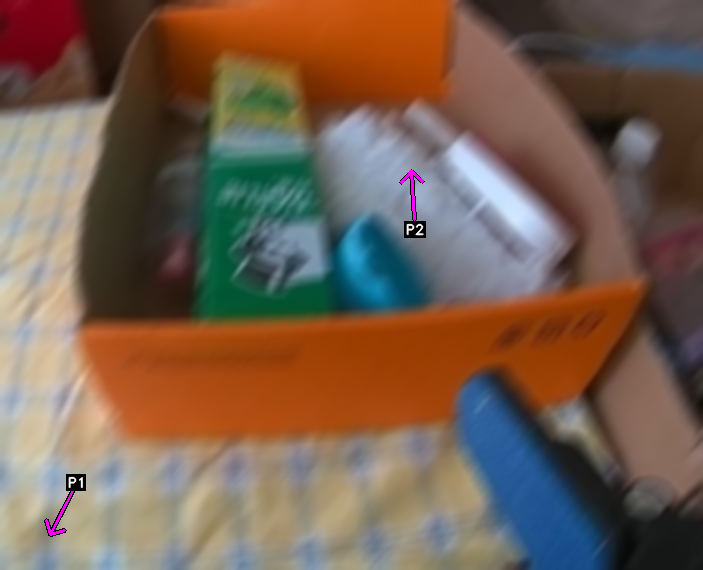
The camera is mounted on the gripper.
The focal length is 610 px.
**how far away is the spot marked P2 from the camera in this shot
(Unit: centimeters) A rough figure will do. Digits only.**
34

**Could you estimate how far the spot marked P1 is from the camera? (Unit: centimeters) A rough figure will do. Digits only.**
24

